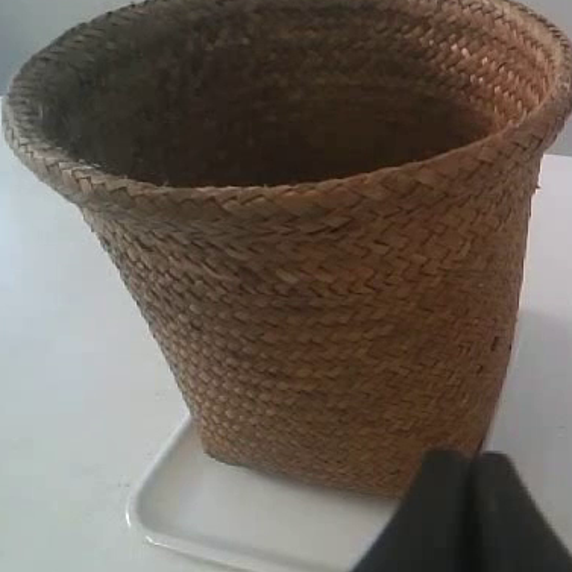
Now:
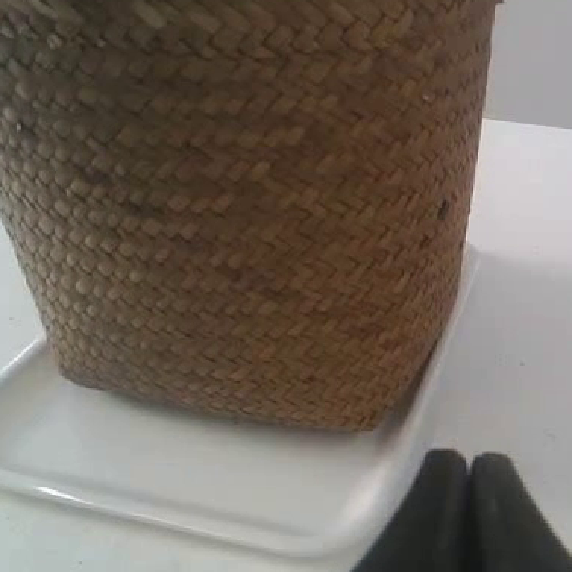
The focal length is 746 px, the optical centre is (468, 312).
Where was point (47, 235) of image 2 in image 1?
[205, 383]
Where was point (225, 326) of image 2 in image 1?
[334, 442]
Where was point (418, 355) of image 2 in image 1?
[477, 439]
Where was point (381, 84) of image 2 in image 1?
[447, 288]
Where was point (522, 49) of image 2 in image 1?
hidden
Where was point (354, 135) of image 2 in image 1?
[428, 322]
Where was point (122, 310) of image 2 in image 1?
[259, 430]
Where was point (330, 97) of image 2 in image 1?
[411, 304]
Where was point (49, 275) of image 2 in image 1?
[204, 402]
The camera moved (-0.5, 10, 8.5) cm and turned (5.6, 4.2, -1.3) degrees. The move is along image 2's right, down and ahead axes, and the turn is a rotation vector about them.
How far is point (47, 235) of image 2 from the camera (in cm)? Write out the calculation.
In image 1: (205, 383)
Lens distortion: small
Without the rotation = (205, 383) rotated by (-5.6, -4.2, 1.3) degrees = (135, 454)
Parallax in y = 454 − 235 = 219 px
Pixels from centre = 454 − 312 = 142 px
Depth = (focal length × move down − pixels from centre × move ahead) ÷ parallax = (746 × 10 − 142 × 8.5) ÷ 219 = (7460 − 1207) ÷ 219 = 6253 ÷ 219 = 28.6 cm
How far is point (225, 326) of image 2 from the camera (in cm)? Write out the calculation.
In image 1: (334, 442)
Lens distortion: small
Without the rotation = (334, 442) rotated by (-5.6, -4.2, 1.3) degrees = (269, 518)
Parallax in y = 518 − 326 = 192 px
Pixels from centre = 518 − 312 = 206 px
Depth = (focal length × move down − pixels from centre × move ahead) ÷ parallax = (746 × 10 − 206 × 8.5) ÷ 192 = (7460 − 1751) ÷ 192 = 5709 ÷ 192 = 29.7 cm
